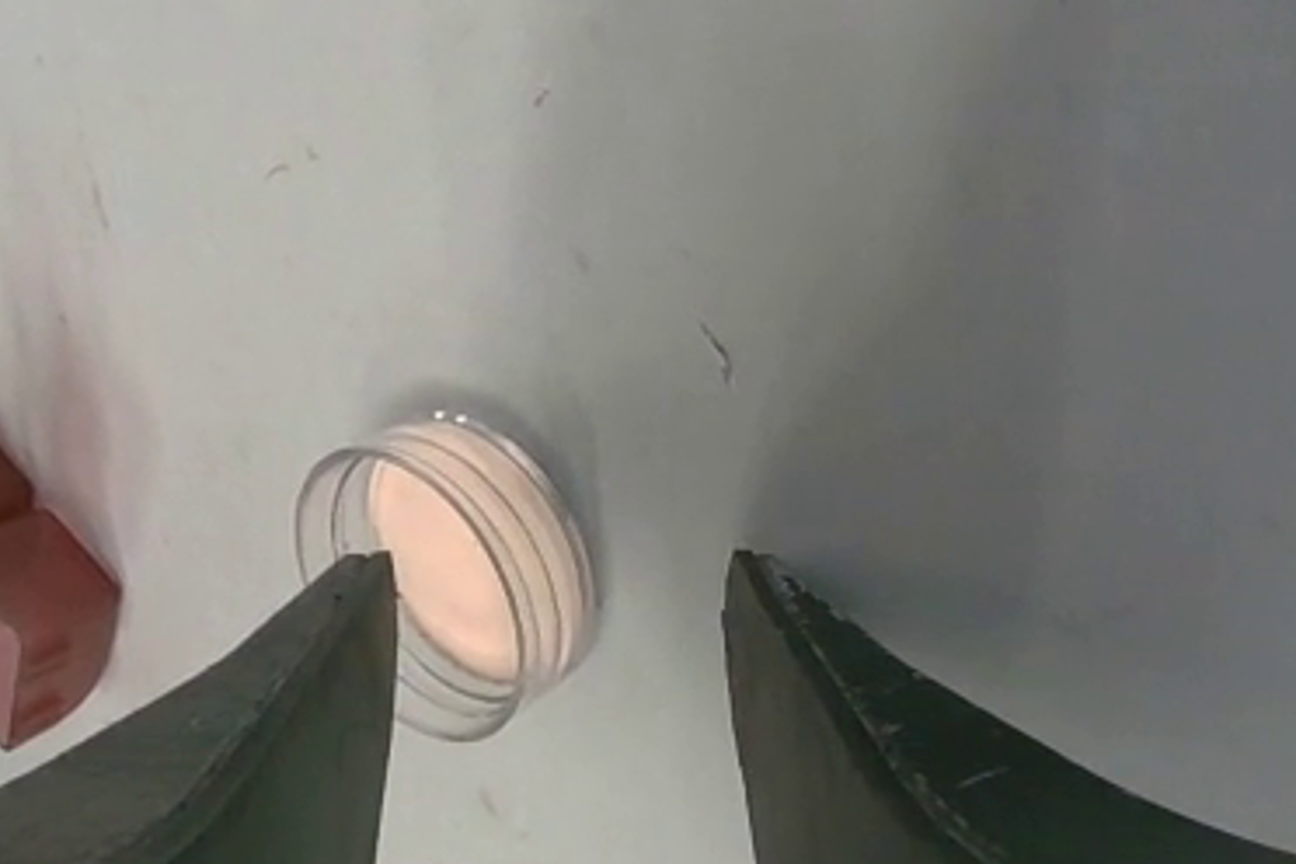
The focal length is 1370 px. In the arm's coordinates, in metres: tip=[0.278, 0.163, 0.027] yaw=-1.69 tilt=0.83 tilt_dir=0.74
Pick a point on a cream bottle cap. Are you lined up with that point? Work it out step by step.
Cream bottle cap: pixel (458, 576)
Going straight down, the gripper lands at: (645, 530)
Gap right in the image ≈ -0.026 m
Gap up in the image ≈ -0.012 m
Image right, in the arm's axes = (cos(yaw), sin(yaw)) = (cos(-1.69), sin(-1.69)) = (-0.119, -0.993)
Image up, in the arm's axes = (-sin(yaw), cos(yaw)) = (0.993, -0.119)
Move = gap right × image right + gap up × image up = -0.026 × (-0.119, -0.993) + (-0.012) × (0.993, -0.119) = (-0.009, 0.027) m
New position = tip + move = (0.278, 0.163) + (-0.009, 0.027) = (0.269, 0.190) m
Distance to move = √((-0.009)² + 0.027²) = 0.028 m
Lined up (within 0.02 m)? 0.028 ≥ 0.02, so no
